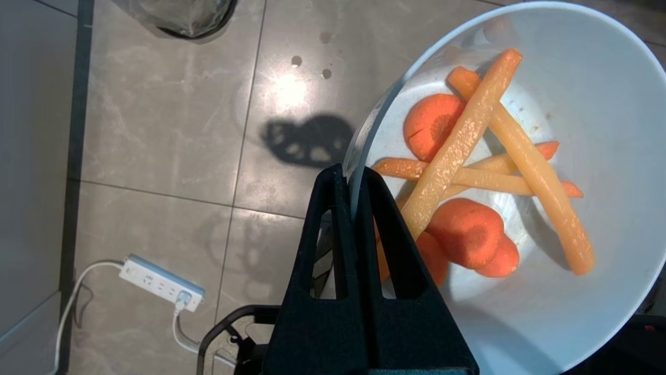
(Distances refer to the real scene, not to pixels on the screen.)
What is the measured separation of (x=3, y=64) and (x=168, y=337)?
0.736 m

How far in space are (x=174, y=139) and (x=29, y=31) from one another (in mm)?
348

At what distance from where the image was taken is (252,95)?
3.040ft

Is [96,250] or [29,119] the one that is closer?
[29,119]

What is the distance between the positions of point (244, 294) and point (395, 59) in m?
0.699

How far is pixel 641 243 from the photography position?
14.5 centimetres

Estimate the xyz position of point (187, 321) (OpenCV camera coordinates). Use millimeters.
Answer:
(-388, 354, 1015)

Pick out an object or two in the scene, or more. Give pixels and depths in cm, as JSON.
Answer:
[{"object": "white dish", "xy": [611, 96], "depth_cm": 14.1}, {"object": "scraps", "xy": [472, 175], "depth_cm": 15.0}, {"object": "power strip", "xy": [162, 281], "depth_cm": 95.3}]

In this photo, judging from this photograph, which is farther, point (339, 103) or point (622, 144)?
point (339, 103)

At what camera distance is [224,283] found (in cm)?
100.6

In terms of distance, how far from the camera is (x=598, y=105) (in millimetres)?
147

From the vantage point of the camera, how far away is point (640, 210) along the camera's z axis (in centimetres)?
14.6

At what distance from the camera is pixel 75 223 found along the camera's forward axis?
3.052ft

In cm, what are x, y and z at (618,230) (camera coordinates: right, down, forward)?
(10.7, 1.6, 15.3)

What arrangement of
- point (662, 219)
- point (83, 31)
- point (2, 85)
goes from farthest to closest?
point (83, 31)
point (2, 85)
point (662, 219)

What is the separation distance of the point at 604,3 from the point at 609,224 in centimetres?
108.6

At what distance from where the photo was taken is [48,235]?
784 millimetres

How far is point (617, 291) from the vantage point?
0.148 m
